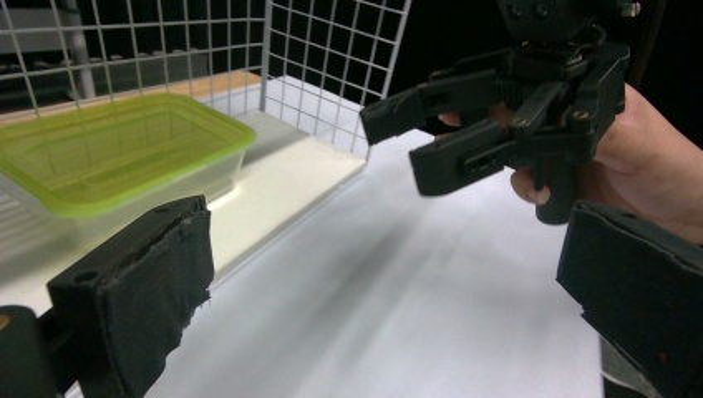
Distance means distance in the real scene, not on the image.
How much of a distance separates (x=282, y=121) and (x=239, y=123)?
0.486ft

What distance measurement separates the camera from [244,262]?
262mm

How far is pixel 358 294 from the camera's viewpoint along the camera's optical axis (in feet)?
0.866

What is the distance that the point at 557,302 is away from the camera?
30.1 centimetres

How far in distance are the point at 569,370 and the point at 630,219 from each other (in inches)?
8.84

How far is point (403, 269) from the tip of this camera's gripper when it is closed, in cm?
19.2

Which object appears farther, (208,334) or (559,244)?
(559,244)

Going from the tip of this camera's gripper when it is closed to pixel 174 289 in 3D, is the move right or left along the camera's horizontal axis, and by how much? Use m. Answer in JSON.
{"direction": "left", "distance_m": 0.045}

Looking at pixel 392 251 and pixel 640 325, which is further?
pixel 392 251

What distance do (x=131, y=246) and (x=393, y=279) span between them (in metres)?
0.239

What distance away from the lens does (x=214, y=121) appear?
296mm

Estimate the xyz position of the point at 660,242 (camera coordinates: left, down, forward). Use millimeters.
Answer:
(-60, 9, 68)

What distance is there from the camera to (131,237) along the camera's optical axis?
0.065 metres

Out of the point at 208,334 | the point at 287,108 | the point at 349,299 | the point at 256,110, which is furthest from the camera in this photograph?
the point at 287,108

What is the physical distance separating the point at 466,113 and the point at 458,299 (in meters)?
0.143

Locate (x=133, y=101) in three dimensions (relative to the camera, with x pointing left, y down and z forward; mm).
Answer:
(178, -79, 293)

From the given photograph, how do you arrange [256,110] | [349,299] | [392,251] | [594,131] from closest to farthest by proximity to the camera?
[594,131]
[349,299]
[392,251]
[256,110]

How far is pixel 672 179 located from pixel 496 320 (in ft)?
0.471

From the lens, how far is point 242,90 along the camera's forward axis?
53.2 cm

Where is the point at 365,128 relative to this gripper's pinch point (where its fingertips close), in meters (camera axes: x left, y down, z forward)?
(0.001, -0.050, 0.112)

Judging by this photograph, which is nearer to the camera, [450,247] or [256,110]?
[450,247]

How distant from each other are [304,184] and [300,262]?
0.088m

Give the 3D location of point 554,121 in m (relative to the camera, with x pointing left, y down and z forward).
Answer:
(-0.095, -0.036, 0.166)

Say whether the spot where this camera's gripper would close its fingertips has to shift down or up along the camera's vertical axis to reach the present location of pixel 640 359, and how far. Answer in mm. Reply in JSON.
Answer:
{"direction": "down", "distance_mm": 25}

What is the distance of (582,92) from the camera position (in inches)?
6.08

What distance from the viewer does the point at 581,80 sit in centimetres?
17.4

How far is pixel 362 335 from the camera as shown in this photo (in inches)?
9.28
